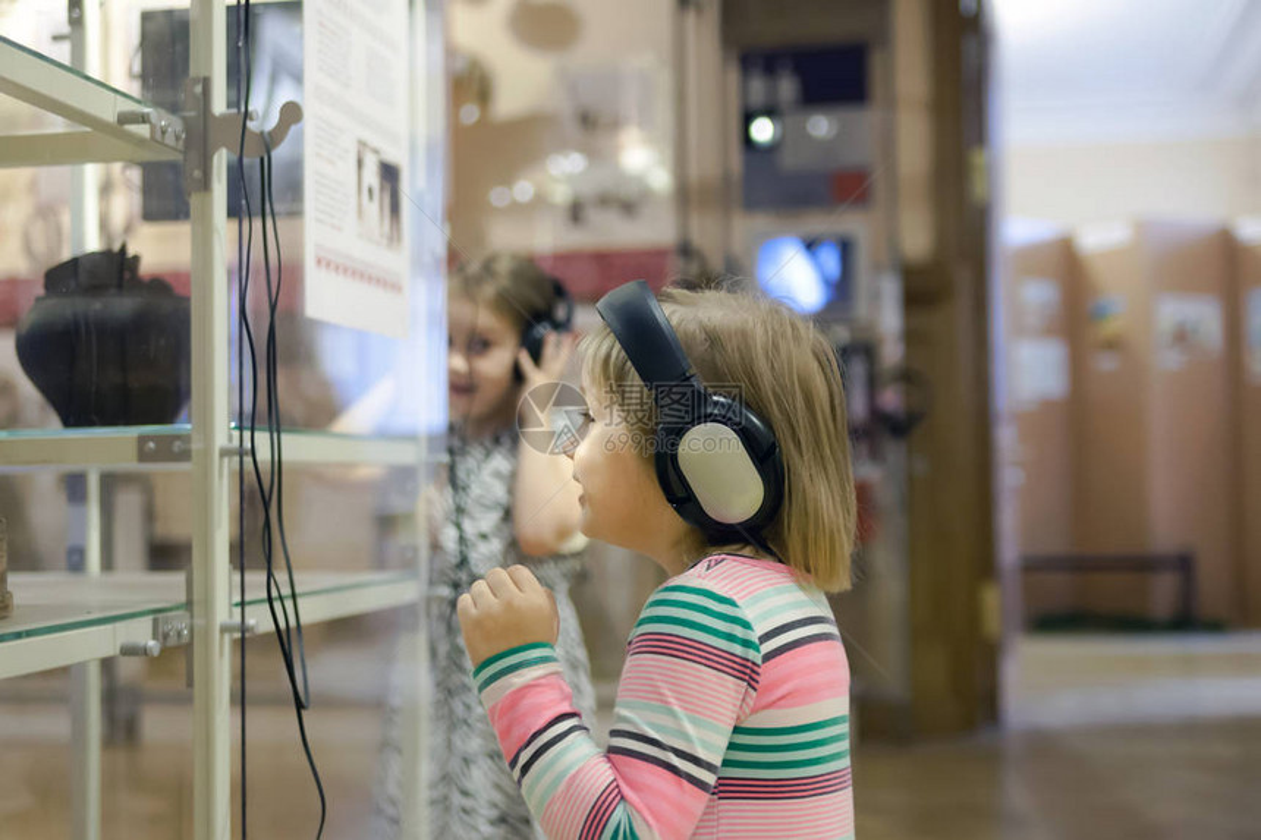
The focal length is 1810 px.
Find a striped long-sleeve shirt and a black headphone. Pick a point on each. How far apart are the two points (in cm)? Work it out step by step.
Striped long-sleeve shirt: at (694, 719), depth: about 116.0 cm
Black headphone: at (698, 430), depth: about 120.1 cm
Gap in the image plane: about 18.5 cm
Depth gap = 120.1 - 116.0 = 4.1 cm
Straight-line distance = sqrt(gap in the image plane^2 + depth gap^2) = sqrt(18.5^2 + 4.1^2) = 18.9 cm
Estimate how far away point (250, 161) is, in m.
1.417
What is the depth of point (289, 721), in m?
1.511
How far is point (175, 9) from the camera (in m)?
1.402
